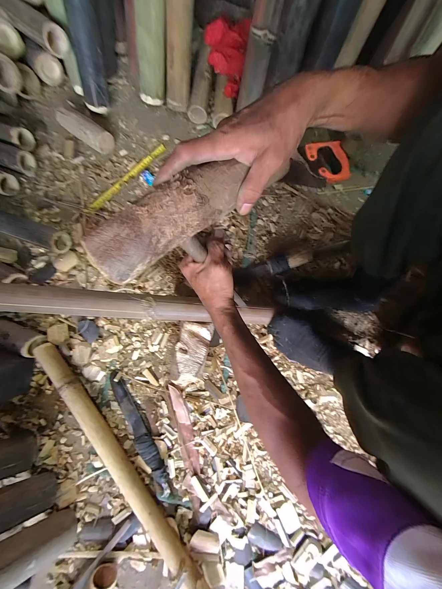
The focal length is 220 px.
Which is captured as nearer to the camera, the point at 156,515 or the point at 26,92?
the point at 156,515

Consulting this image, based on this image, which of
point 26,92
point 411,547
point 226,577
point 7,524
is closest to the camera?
point 411,547

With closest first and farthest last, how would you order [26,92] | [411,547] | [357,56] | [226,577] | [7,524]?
[411,547] → [7,524] → [226,577] → [357,56] → [26,92]

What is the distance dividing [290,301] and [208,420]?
333 mm

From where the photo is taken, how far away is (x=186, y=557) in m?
0.429

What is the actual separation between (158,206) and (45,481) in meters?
0.619

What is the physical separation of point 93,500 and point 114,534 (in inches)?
3.15

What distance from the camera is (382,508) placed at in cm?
14.9

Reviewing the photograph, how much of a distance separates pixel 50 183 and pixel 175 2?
0.516 m

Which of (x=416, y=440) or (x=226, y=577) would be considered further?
(x=226, y=577)

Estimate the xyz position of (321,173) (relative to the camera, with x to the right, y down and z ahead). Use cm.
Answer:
(27.0, -32.5, 58.1)

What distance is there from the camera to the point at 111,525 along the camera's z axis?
0.468m

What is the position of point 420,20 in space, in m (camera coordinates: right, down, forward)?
(0.395, -0.544, 0.429)

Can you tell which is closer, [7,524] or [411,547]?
[411,547]

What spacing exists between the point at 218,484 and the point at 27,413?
472 millimetres

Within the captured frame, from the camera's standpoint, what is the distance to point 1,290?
0.390 m

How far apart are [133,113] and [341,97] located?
66.3 cm

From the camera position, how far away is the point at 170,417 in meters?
0.508

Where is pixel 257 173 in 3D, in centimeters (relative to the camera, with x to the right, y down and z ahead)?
(4.0, -13.0, 23.2)

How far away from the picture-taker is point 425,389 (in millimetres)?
150

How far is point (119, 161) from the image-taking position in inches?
24.60

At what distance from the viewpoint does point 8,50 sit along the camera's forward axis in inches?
22.41

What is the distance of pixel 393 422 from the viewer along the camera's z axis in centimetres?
14.5
